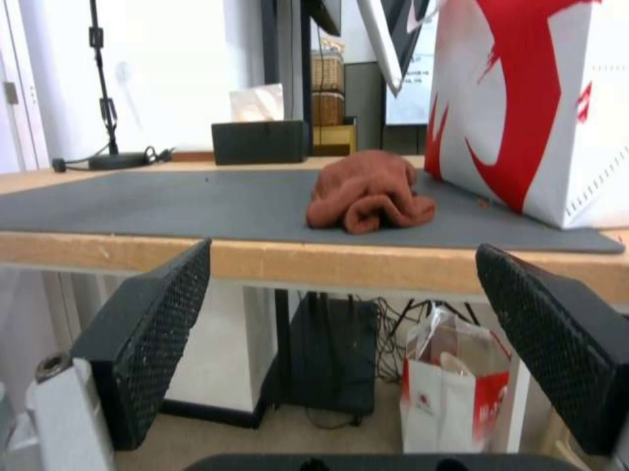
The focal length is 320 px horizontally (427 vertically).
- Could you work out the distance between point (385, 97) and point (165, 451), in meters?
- About 2.181 m
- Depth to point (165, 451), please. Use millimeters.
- About 1098 mm
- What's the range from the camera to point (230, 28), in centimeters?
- About 93.5 cm
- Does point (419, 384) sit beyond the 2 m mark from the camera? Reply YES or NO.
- NO
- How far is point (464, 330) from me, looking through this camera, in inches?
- About 44.0 in
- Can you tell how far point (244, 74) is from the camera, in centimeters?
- About 101.5 cm
